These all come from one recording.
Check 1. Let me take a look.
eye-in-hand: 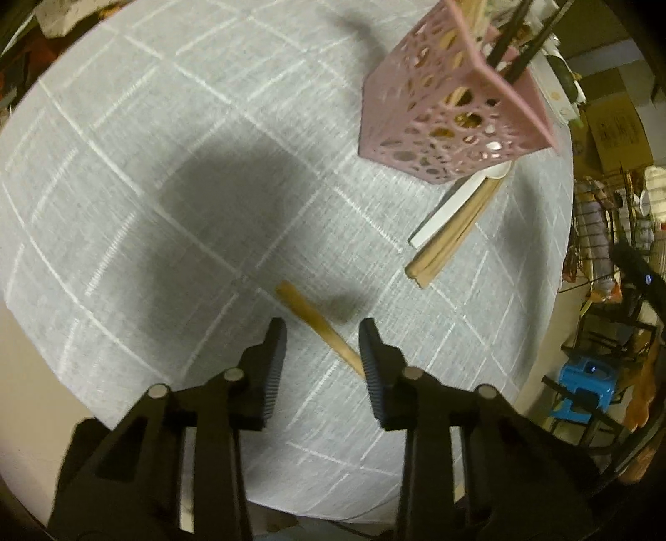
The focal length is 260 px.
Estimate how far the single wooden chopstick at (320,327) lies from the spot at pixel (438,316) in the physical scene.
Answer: Somewhere around 9.2 cm.
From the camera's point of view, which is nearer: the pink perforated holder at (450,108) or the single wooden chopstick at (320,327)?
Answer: It looks like the pink perforated holder is nearer.
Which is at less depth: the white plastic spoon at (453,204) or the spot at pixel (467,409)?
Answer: The spot at pixel (467,409) is in front.
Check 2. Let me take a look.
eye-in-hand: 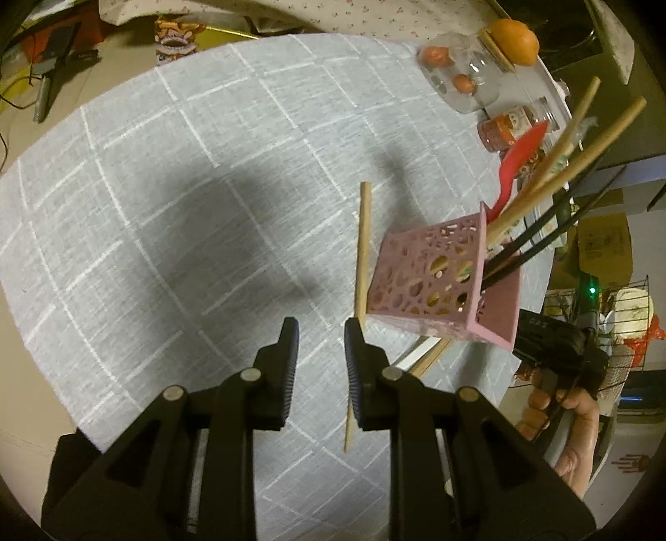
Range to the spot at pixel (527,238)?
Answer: 13.3 cm or so.
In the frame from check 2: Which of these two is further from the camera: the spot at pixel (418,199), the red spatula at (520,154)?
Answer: Farther: the spot at pixel (418,199)
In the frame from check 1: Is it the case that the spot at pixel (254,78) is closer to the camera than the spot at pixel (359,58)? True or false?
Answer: True.
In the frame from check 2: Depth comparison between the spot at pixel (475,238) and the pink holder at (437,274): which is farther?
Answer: I think the pink holder at (437,274).
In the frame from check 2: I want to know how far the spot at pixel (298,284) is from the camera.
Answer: Close to 17.7 cm.
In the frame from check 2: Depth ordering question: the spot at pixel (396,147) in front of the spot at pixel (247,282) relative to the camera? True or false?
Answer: False.
